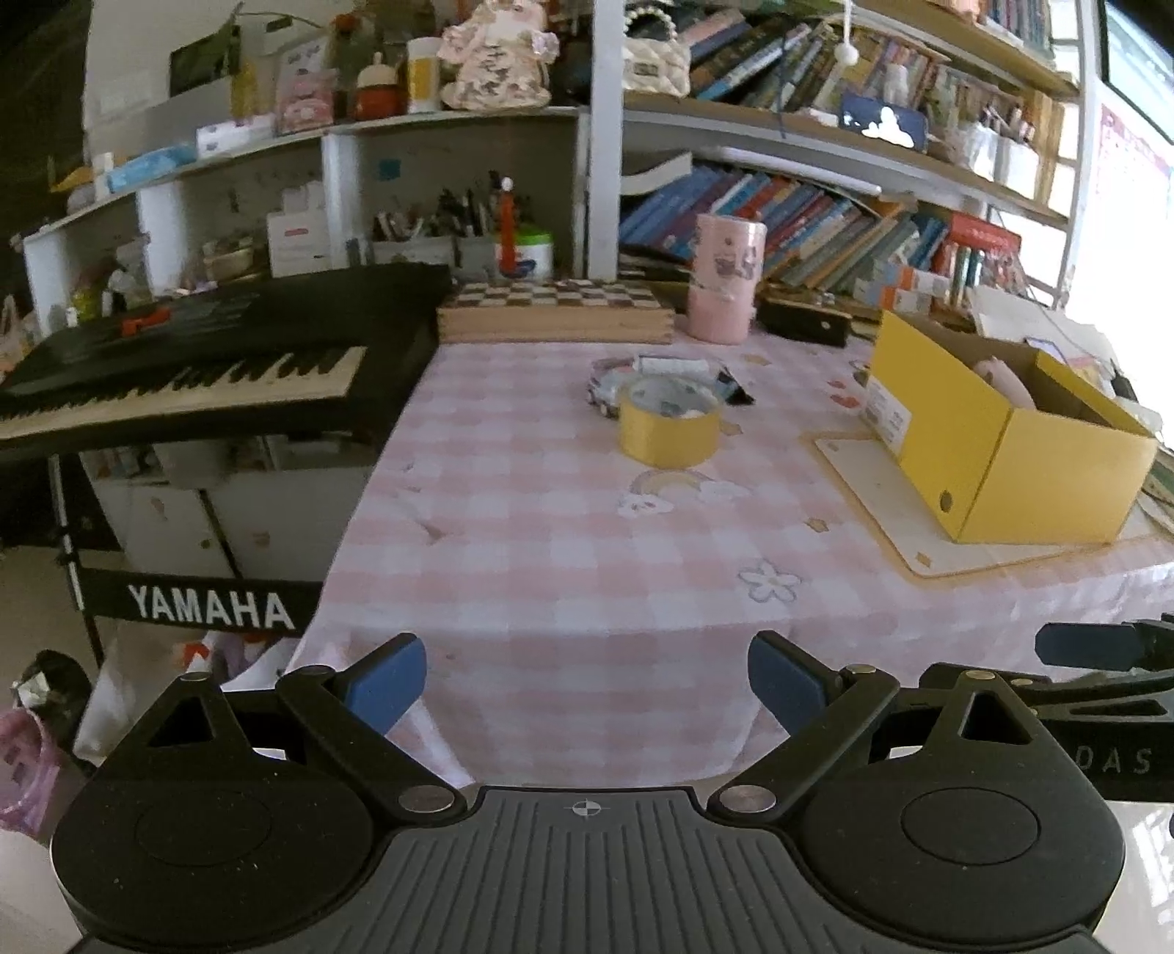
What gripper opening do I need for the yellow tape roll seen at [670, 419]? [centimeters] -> About 7.8 centimeters across.
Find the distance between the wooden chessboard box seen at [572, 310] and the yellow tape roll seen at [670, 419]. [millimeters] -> I get 291 millimeters.
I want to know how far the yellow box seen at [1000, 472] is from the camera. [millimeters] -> It's roughly 309 millimeters from the lens.
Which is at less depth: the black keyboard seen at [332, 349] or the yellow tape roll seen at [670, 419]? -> The yellow tape roll is the nearer one.
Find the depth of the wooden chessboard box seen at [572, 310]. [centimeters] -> Roughly 61.8 centimeters.
